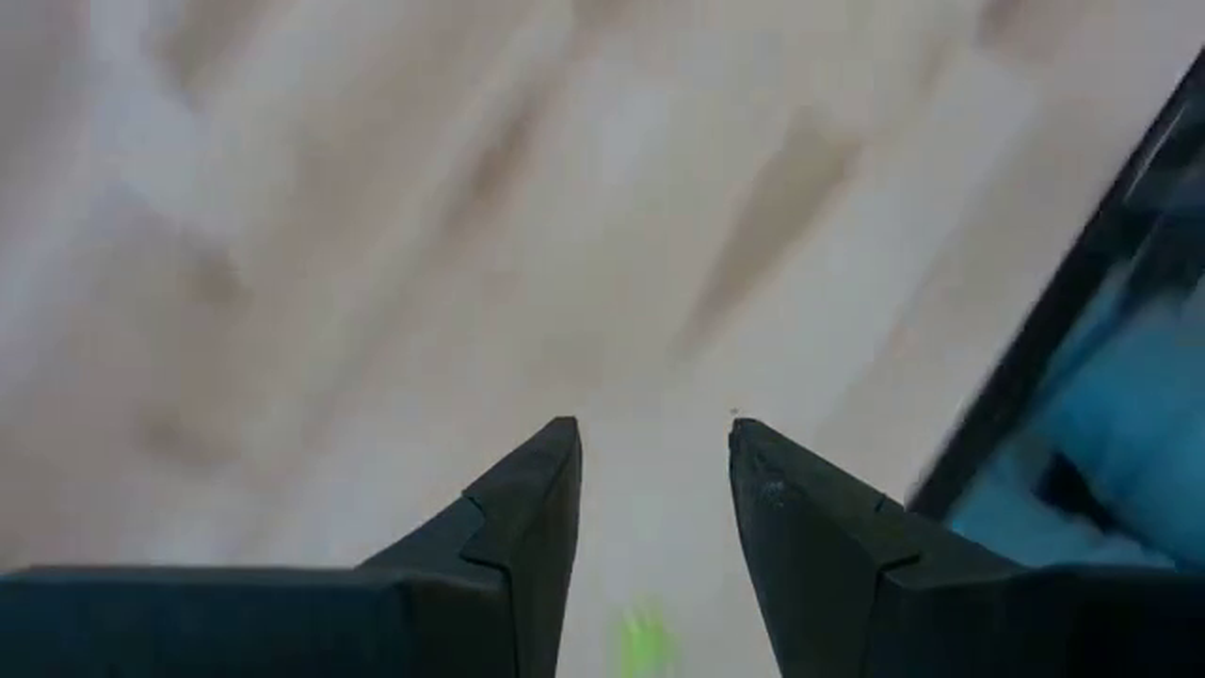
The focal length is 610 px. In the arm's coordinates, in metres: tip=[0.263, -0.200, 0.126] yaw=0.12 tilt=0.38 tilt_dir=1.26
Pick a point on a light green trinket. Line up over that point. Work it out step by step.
Light green trinket: pixel (642, 639)
Where the gripper would land: (578, 390)
Gap right in the picture ≈ 0.028 m
Gap up in the picture ≈ -0.104 m
Picture right, in the arm's axes = (cos(yaw), sin(yaw)) = (cos(0.12), sin(0.12)) = (0.993, 0.120)
Picture up, in the arm's axes = (-sin(yaw), cos(yaw)) = (-0.120, 0.993)
Move = gap right × picture right + gap up × picture up = 0.028 × (0.993, 0.120) + (-0.104) × (-0.120, 0.993) = (0.040, -0.100) m
Target = tip + move = (0.263, -0.200) + (0.040, -0.100) = (0.303, -0.300) m
Distance to move = √(0.040² + (-0.100)²) = 0.108 m
Lined up before moving (within 0.02 m)? 0.108 ≥ 0.02, so no
